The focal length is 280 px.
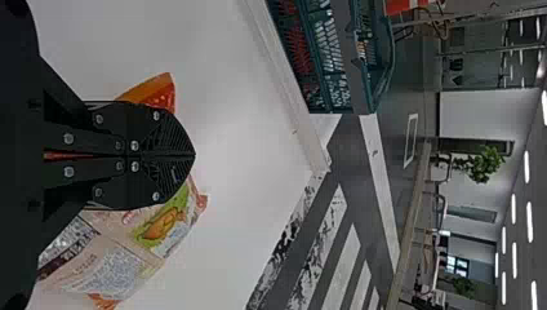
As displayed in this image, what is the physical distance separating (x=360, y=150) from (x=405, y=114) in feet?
8.734

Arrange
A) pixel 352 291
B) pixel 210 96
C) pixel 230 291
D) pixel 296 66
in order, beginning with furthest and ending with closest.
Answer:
pixel 352 291 > pixel 296 66 > pixel 230 291 > pixel 210 96

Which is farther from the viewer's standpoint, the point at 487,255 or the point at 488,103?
the point at 487,255

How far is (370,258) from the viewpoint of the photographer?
13.561 feet

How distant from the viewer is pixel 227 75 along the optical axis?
446 millimetres

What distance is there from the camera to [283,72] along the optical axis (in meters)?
0.527

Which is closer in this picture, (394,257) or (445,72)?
(394,257)

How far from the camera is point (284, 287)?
6.975ft

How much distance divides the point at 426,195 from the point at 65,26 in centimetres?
836.2

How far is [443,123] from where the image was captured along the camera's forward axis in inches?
349.61

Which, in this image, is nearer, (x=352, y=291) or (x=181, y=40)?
(x=181, y=40)

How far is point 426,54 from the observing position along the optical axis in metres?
6.907

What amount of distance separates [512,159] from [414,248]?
4.847 meters

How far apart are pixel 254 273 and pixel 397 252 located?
6.314 metres

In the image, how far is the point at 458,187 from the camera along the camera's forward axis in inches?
403.26

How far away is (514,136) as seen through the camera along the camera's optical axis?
8231mm

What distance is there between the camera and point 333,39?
0.495 meters

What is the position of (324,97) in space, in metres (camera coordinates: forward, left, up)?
(0.578, -0.096, 0.116)

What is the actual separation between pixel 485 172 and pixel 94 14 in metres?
8.824

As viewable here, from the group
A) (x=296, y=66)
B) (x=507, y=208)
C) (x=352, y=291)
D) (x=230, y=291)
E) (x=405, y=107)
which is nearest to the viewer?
(x=230, y=291)

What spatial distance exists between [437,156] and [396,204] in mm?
3567

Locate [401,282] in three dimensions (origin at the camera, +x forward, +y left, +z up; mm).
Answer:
(5798, -2582, -2676)

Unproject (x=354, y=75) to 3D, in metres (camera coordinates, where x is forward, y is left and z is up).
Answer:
(0.513, -0.140, 0.143)
